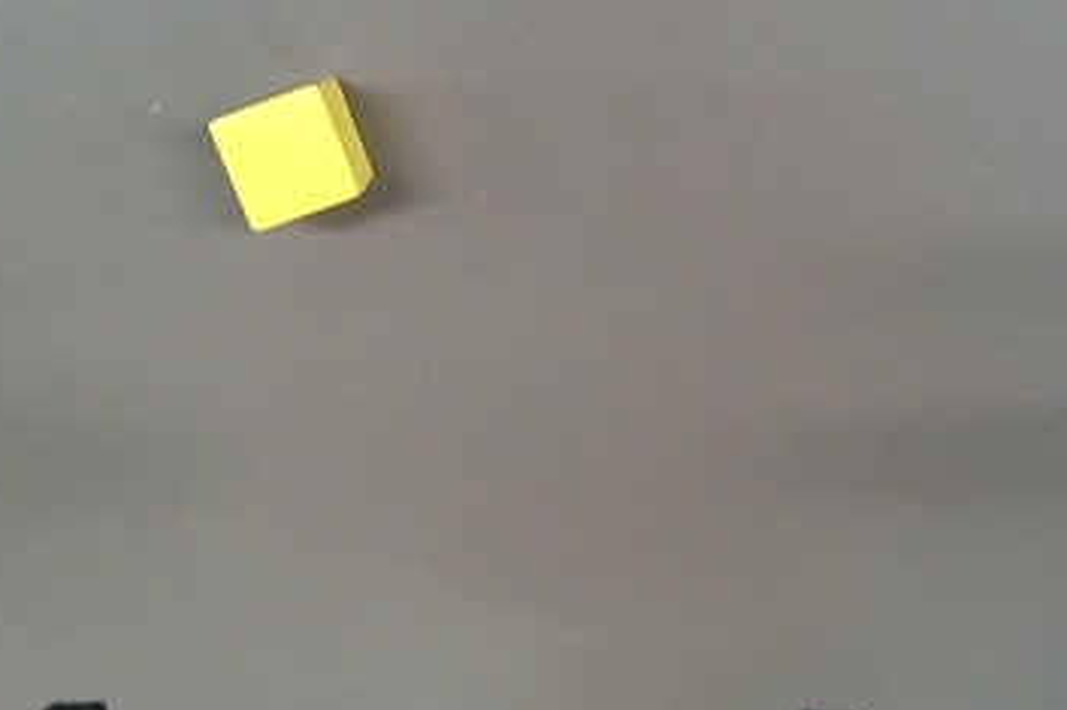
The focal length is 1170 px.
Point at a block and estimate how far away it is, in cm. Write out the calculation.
Position in the image: (288, 146)
Opposite edges: (272, 100), (314, 213)
Apparent size = sqrt((314 - 272)**2 + (213 - 100)**2) = 121 px
Real size ~ 4.9 cm
Distance from the camera = focal length * real size / apparent size = 1170 * 4.9 / 121 = 47.4 cm
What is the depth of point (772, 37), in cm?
51.3
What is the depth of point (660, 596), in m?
0.59
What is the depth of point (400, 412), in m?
0.57
